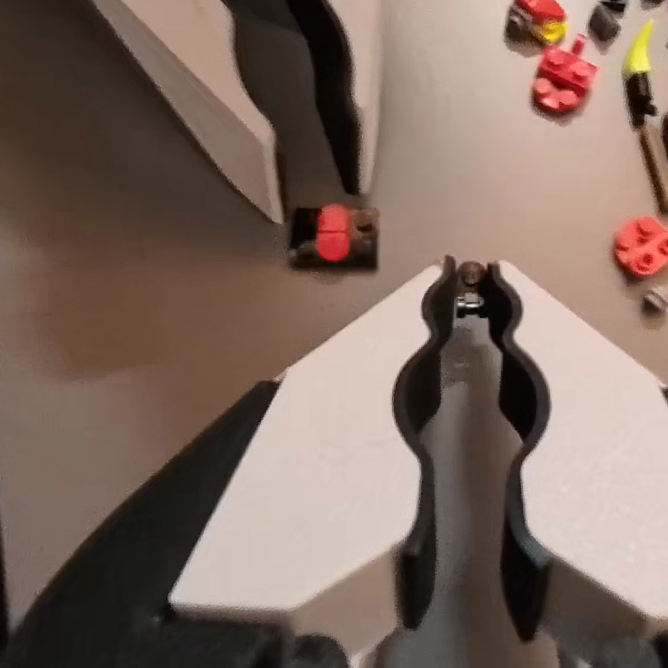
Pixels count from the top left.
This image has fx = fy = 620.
Compared with the point at column 551, row 6, is the point at column 163, row 57 farther from the camera? Yes or no? -> no
I'd like to know which is nearer the camera: the point at column 559, row 452 or the point at column 530, row 106. -> Closer: the point at column 559, row 452
Quick one: the point at column 137, row 403 nearer the lens than the point at column 632, row 597? Yes or no? -> no
Estimate the distance that separates the point at column 551, row 6 and the point at column 554, row 287. -> My estimate is 8.3 centimeters.
So how far away from us is the point at column 554, row 287 in this picture? -> 16.3 centimeters.
